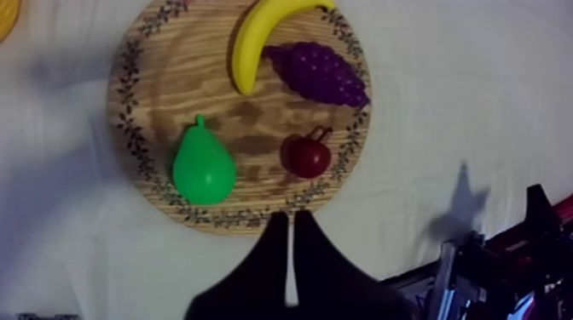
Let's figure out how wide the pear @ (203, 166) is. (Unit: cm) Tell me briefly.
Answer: In reality, the pear @ (203, 166) is 6.7 centimetres wide.
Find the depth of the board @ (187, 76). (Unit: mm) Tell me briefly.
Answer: From the viewpoint of this photo, the board @ (187, 76) is 366 millimetres away.
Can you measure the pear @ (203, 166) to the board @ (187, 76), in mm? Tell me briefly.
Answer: The estimated distance from the board @ (187, 76) to the pear @ (203, 166) is 114 millimetres.
